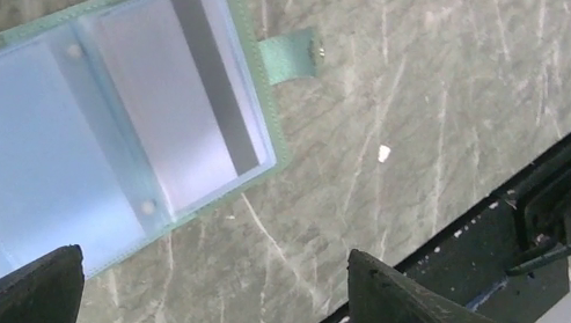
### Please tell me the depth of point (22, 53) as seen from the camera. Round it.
7 inches.

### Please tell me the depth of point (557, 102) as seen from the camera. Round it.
15 inches.

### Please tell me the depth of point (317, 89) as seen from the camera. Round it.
11 inches.

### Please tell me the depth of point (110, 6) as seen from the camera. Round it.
8 inches.

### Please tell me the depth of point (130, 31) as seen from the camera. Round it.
8 inches.

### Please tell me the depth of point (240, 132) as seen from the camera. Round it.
9 inches.

